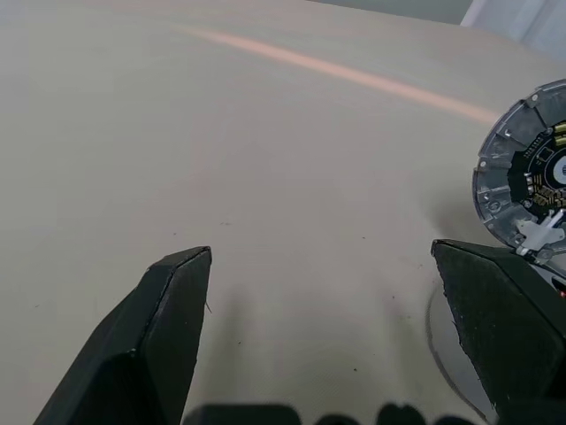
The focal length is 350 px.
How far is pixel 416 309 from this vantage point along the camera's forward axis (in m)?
0.171

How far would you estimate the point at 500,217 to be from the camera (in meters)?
0.178

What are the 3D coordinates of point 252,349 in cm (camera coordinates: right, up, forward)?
(-1.2, -5.4, 13.8)

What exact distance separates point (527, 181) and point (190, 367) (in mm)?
175

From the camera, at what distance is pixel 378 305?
167 mm

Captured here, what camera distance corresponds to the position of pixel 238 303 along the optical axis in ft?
0.495

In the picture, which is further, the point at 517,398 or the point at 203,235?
the point at 203,235

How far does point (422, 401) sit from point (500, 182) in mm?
113

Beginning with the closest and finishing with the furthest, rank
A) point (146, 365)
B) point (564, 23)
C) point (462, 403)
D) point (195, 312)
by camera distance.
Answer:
point (146, 365) → point (195, 312) → point (462, 403) → point (564, 23)

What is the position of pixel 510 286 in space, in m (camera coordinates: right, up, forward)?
(0.047, -0.015, 0.071)

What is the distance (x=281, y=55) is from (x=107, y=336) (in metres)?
0.369

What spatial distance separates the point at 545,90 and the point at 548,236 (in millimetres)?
66

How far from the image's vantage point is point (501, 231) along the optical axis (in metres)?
0.178

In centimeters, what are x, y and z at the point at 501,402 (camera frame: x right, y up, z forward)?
(4.7, -4.0, 7.3)

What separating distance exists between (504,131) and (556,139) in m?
0.021

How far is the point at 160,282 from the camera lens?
7.4cm

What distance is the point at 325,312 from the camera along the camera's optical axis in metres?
0.158

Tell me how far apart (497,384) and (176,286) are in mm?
73

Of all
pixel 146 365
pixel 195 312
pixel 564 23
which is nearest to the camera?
pixel 146 365

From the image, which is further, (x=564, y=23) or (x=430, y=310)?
(x=564, y=23)

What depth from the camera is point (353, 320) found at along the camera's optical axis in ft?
0.518

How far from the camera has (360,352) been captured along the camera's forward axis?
148 millimetres

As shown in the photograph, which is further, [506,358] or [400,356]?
[400,356]
